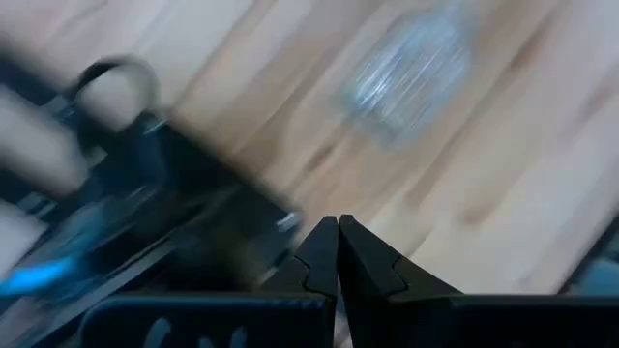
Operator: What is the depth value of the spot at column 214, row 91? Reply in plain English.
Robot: 21.1cm.
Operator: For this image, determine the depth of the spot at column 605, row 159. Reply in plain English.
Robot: Roughly 33.0cm from the viewpoint.
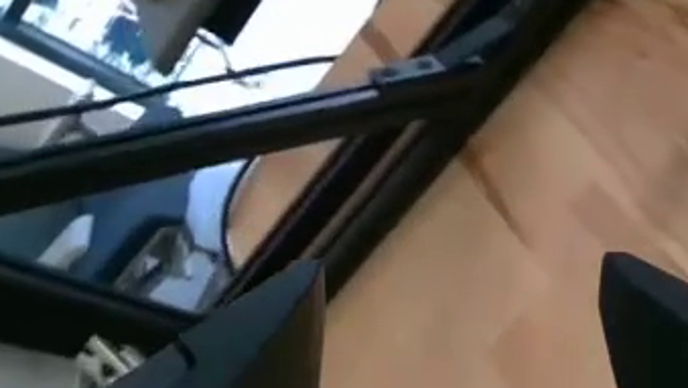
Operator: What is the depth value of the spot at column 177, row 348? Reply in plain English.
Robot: 7.5cm.
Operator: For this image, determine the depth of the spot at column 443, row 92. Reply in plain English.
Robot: Roughly 33.8cm from the viewpoint.
